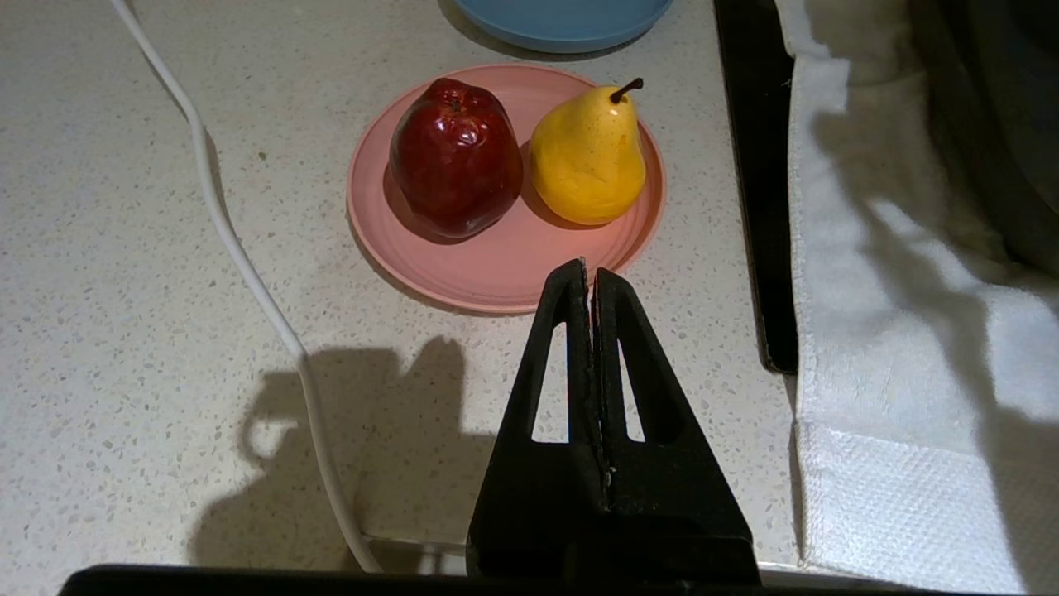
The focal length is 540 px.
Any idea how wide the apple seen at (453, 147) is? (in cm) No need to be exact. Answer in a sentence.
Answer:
The true width of the apple seen at (453, 147) is 7cm.
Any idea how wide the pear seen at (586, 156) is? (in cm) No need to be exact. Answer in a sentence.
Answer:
In reality, the pear seen at (586, 156) is 6cm wide.
